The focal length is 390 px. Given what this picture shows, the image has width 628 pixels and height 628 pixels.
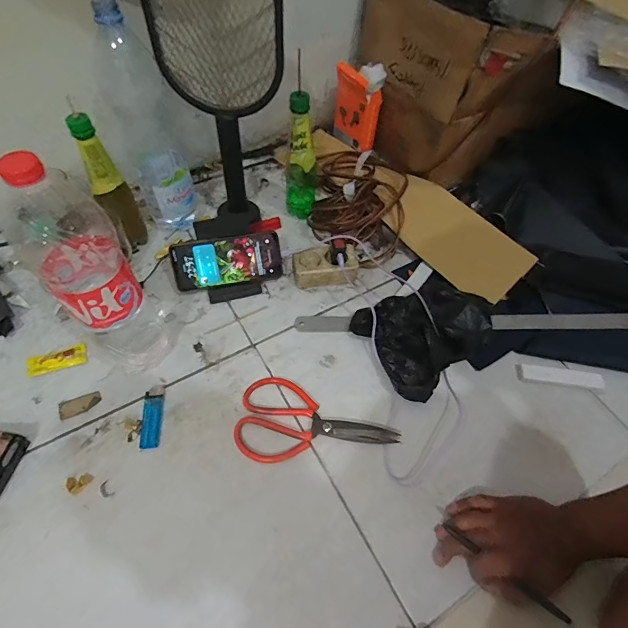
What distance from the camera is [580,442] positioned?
533 millimetres

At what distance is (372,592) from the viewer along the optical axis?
1.430ft

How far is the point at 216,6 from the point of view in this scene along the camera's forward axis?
0.476m

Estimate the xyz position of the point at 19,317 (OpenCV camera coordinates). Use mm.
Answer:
(-452, 6, 596)

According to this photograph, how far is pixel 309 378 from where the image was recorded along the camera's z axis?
1.882 feet

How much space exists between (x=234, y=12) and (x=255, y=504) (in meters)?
0.602

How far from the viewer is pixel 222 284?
630 mm

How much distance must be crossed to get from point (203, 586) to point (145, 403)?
0.768 feet

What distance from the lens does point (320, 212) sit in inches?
27.03

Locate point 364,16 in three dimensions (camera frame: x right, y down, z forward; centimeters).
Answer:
(9.4, -55.2, 72.2)

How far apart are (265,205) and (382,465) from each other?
0.522 meters

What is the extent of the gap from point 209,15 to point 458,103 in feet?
1.316

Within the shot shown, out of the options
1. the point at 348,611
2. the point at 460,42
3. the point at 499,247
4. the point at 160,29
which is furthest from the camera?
the point at 499,247

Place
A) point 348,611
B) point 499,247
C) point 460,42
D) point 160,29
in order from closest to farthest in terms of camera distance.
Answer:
point 348,611
point 160,29
point 460,42
point 499,247

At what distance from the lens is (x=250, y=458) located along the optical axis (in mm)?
503

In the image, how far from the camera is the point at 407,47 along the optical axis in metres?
0.664

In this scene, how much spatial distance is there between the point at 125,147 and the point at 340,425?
1.680ft

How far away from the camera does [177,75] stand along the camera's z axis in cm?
54.0

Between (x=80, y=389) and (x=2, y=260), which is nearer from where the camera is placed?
(x=80, y=389)

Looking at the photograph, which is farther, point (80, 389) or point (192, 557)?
point (80, 389)

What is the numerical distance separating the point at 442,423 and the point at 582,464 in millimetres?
187

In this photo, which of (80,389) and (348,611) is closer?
(348,611)

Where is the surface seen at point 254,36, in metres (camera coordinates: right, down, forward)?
(-0.076, -0.354, 0.496)
